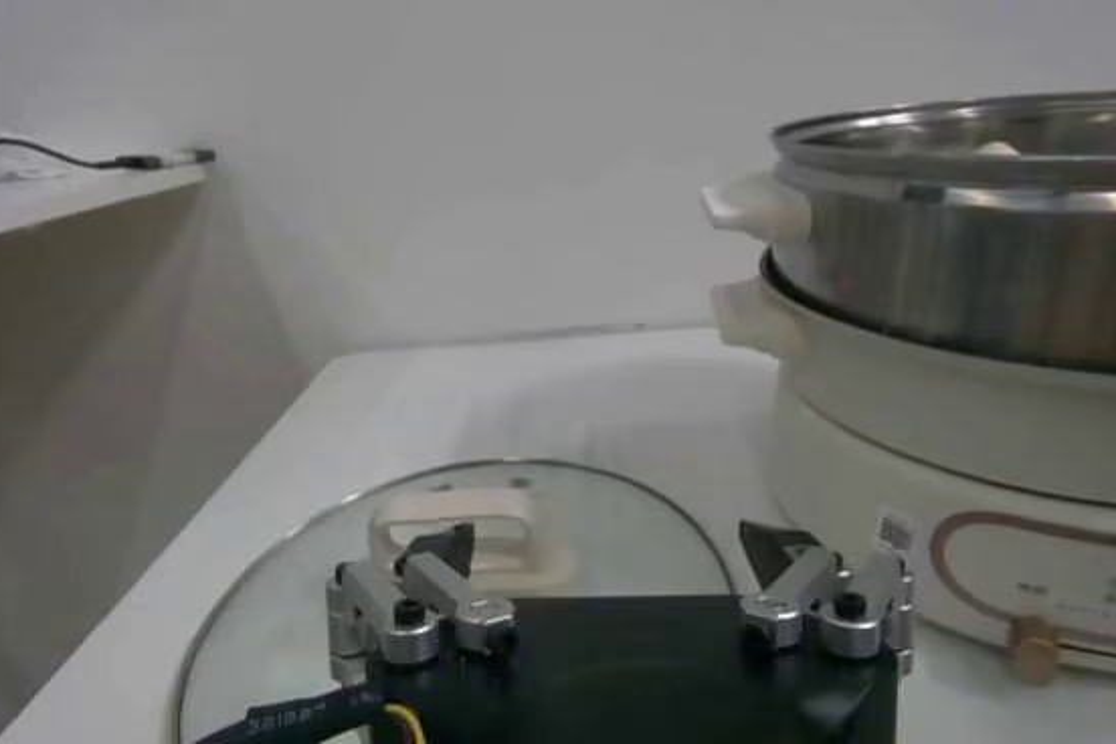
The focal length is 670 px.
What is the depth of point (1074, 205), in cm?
21.4
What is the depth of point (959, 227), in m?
0.240
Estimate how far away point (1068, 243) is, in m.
0.220
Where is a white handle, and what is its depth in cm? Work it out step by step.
Pixel: (755, 205)
Opposite edges: (704, 208), (809, 208)
Span in pixels = 809 − 704 = 105 px
Actual span ≈ 5.0 cm
Depth = focal length × actual span / span in pixels = 670 × 5.0 / 105 = 31.9 cm
